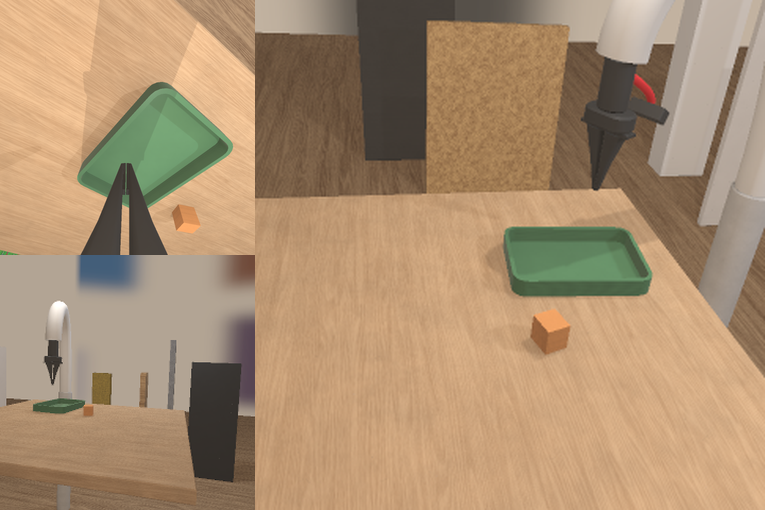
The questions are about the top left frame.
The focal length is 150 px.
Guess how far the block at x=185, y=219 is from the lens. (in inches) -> 12.4
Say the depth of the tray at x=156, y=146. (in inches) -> 10.0
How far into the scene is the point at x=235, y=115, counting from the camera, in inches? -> 8.9
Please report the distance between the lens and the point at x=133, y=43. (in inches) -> 7.0
